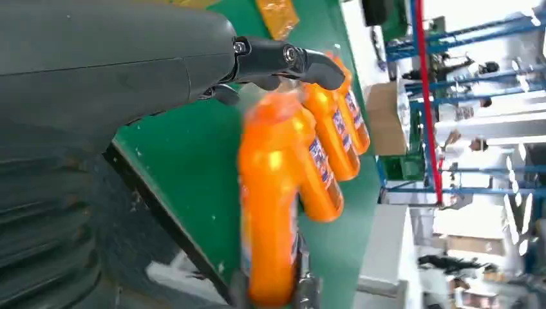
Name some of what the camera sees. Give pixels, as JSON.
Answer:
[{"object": "bottle", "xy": [270, 206]}]

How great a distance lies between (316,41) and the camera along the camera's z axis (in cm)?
64.0

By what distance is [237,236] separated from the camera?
15.91 inches

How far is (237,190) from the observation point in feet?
1.330

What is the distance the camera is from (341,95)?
1.939ft
